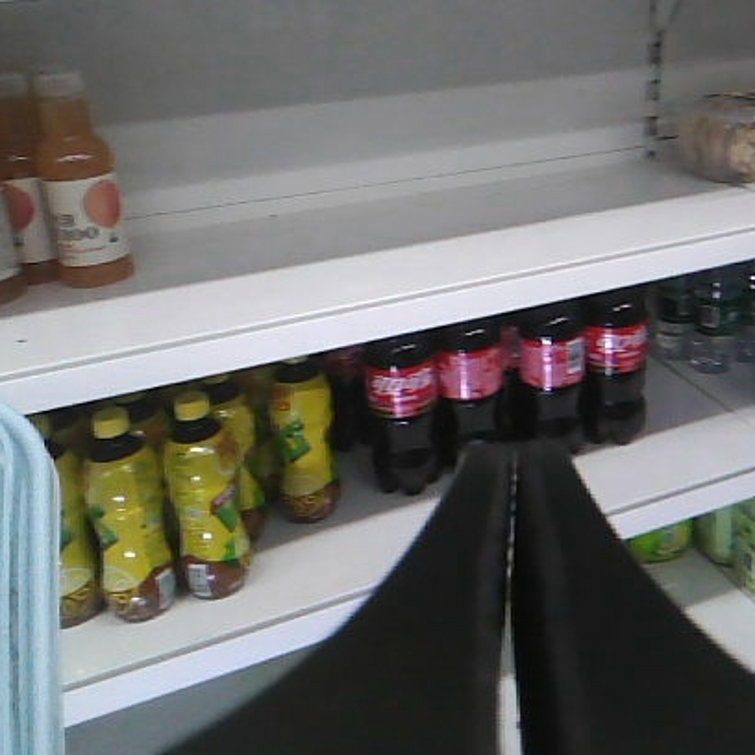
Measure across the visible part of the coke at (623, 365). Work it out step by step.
Physical size ≈ 6.9 cm
Edges: (588, 364), (645, 366)
Size in the image = √((645 - 588)² + (366 - 364)²) = 57 px
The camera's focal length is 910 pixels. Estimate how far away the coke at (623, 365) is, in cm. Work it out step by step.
Depth = focal length · physical size / size in the image = 910 · 6.9 / 57 = 110.2 cm
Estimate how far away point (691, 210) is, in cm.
103.0
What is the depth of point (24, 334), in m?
0.773
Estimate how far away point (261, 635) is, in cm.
85.3
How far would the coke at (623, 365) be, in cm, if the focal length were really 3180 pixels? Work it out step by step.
Depth = focal length · physical size / size in the image = 3180 · 6.9 / 57 = 384.9 cm
